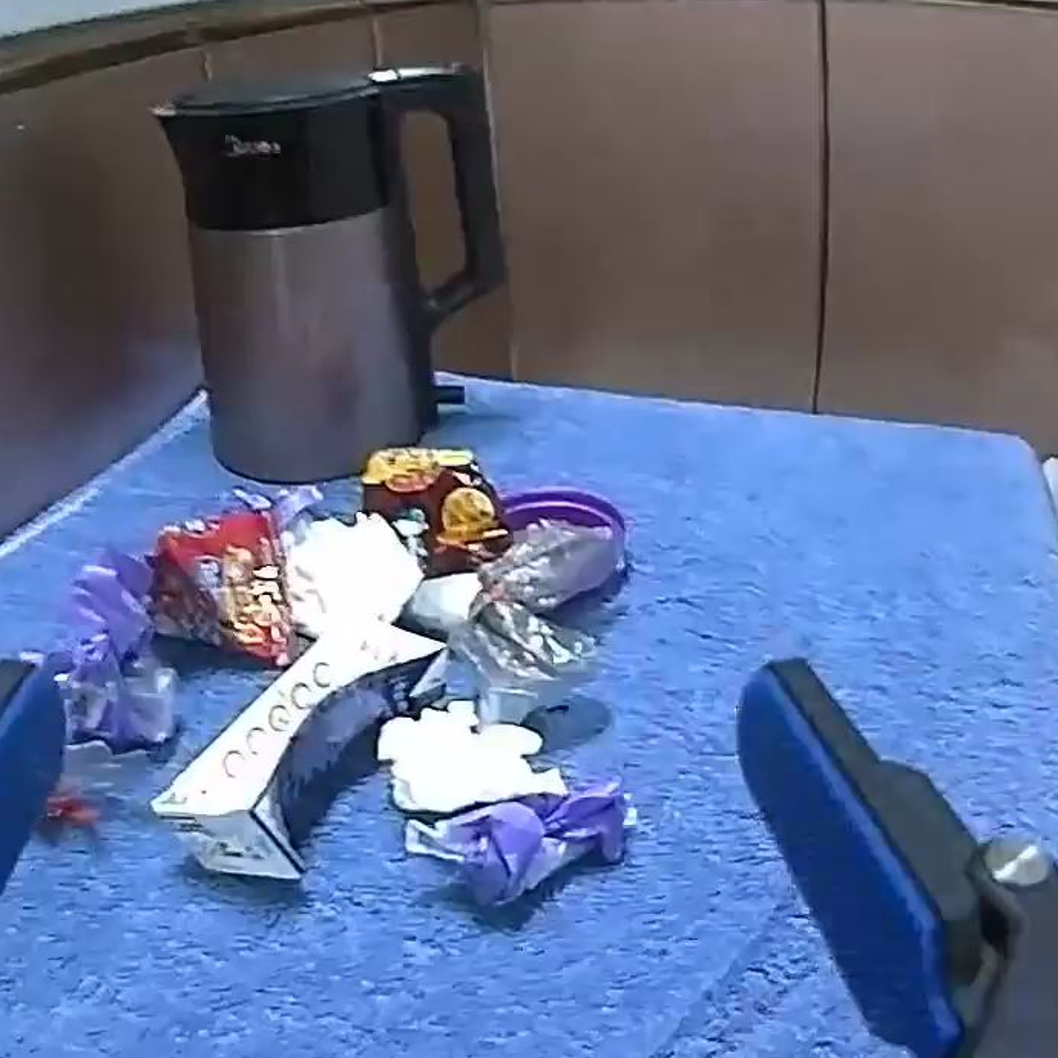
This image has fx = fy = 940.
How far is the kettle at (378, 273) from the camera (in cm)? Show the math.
Physical span ≈ 19.9 cm
Edge pixels: (193, 299), (503, 256)
Span in pixels = √((503 - 193)² + (299 - 256)²) = 313 px
Distance = focal length · physical span / span in pixels = 940 · 19.9 / 313 = 59.8 cm
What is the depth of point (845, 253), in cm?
111.7
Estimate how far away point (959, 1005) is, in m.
0.055
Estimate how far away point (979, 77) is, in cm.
94.3
